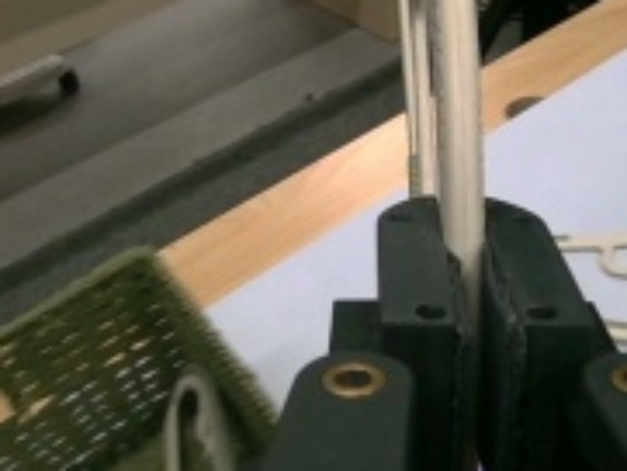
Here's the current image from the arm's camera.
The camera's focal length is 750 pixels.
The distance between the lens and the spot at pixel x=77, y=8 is one hundred forty-four centimetres.
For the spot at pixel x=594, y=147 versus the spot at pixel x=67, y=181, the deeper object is the spot at pixel x=67, y=181.
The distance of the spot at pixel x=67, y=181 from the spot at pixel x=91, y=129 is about nineteen centimetres.
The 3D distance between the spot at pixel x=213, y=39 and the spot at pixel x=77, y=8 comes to sixty-six centimetres.
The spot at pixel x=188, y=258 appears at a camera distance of fifty-eight centimetres.
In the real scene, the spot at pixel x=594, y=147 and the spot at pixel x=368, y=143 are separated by nineteen centimetres, point to point.
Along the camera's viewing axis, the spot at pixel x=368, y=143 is sixty-five centimetres out.
